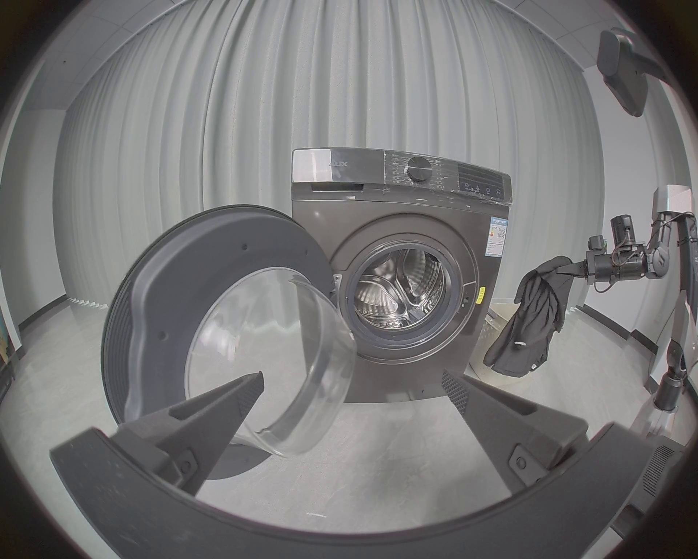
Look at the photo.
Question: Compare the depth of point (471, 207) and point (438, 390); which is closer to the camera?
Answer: Point (471, 207)

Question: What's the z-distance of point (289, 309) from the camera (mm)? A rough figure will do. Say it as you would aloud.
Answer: Three hundred eight millimetres

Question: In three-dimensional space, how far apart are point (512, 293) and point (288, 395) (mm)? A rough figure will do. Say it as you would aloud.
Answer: One thousand five hundred forty-five millimetres

